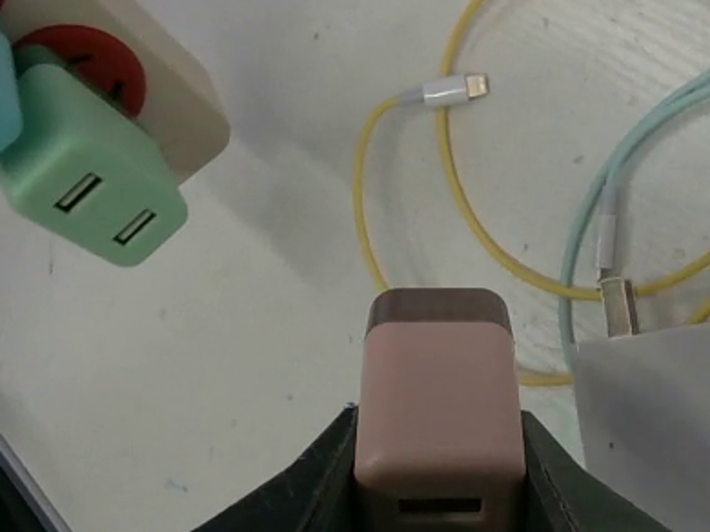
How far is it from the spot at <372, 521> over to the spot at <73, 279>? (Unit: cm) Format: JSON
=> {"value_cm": 31.6}
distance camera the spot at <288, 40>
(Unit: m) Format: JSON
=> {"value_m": 0.292}
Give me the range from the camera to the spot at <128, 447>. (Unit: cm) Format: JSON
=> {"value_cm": 36.1}
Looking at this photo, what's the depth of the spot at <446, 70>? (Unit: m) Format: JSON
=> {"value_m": 0.243}
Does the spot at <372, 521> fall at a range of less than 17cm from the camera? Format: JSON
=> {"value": true}
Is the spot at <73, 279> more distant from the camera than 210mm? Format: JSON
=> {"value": true}
